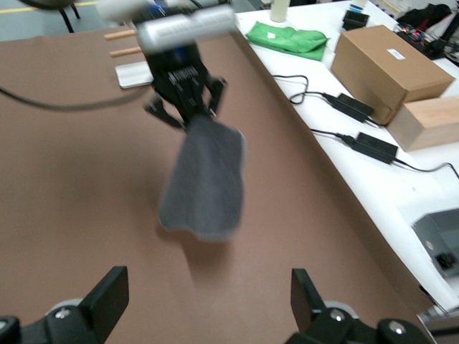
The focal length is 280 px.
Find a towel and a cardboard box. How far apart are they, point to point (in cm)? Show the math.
Towel: at (303, 43), depth ≈ 97.7 cm
Cardboard box: at (386, 74), depth ≈ 72.3 cm
Offset across the image ≈ 25.2 cm
Depth offset = 97.7 − 72.3 = 25.4 cm
Straight-line distance = √(offset across the image² + depth offset²) = √(25.2² + 25.4²) = 35.8 cm
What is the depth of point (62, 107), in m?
0.759
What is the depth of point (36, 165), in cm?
64.6
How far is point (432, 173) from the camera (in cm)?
70.0
